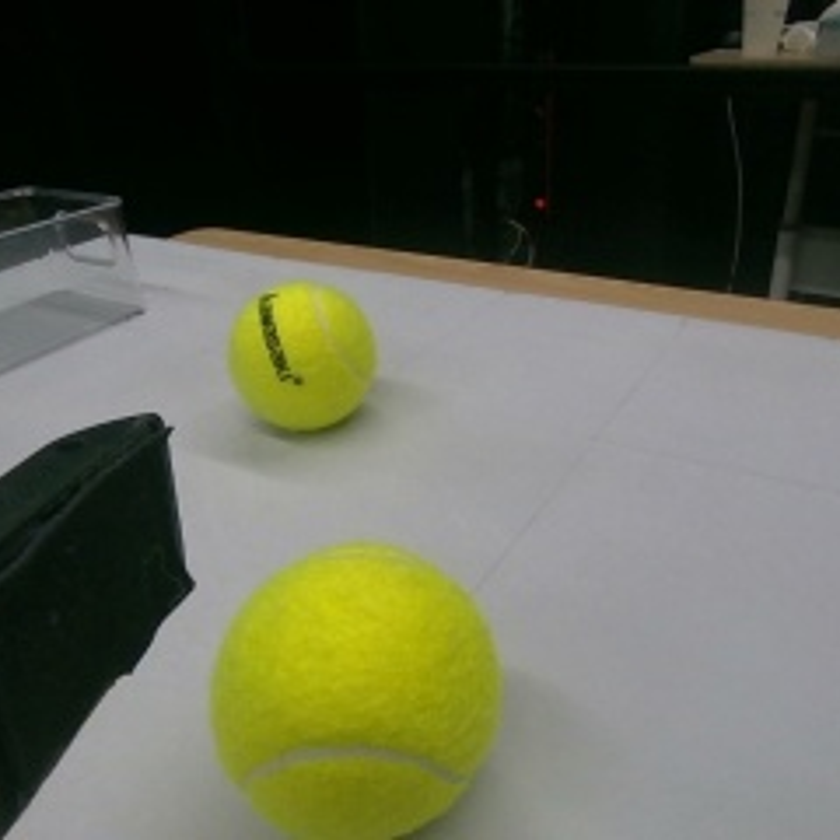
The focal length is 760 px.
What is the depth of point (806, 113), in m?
1.377
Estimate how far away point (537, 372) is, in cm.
39.2
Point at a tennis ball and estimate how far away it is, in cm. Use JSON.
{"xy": [358, 666], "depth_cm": 14.9}
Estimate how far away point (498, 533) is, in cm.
28.0
